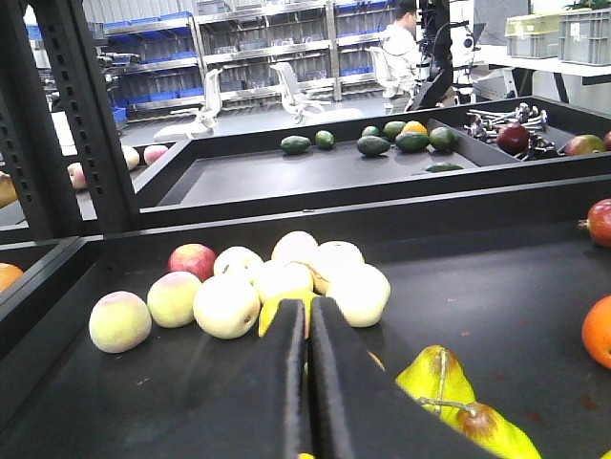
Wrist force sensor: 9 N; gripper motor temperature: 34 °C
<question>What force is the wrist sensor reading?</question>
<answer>9 N</answer>
<question>Can you tell how far the surface at [313, 178] is from the camera? A rough figure will do. Tell me briefly.</question>
<answer>Close to 126 centimetres.</answer>
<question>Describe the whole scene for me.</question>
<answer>Several black trays hold round pale and reddish fruit, orange fruit, yellow-and-red items and dark green fruit. A dark gripper reaches in from the bottom of the view. Behind the trays are white chairs, shelves with blue bins, and a person in a white top.</answer>
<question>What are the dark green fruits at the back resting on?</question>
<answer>A black tray</answer>
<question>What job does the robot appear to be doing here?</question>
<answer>It seems to be picking up or sorting fruit in black trays.</answer>
